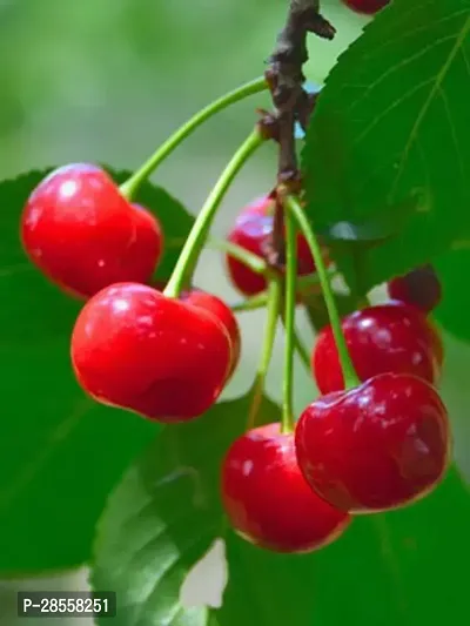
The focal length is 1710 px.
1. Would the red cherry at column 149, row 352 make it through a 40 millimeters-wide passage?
yes
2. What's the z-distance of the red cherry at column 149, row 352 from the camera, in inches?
around 8.5 inches
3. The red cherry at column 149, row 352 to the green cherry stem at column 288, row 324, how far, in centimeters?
around 2.6 centimeters
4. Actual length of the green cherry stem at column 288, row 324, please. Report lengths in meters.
around 0.031 meters
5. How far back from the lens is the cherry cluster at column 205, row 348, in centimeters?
around 21.9 centimeters
